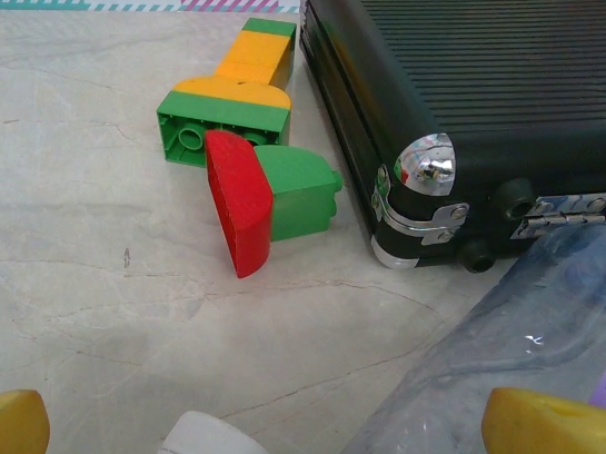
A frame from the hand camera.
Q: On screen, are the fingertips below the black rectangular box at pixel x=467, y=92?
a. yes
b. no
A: a. yes
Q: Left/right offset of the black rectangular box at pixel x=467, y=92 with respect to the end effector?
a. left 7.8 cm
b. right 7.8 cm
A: b. right 7.8 cm
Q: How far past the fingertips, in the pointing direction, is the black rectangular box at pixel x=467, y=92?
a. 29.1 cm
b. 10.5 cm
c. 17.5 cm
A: b. 10.5 cm
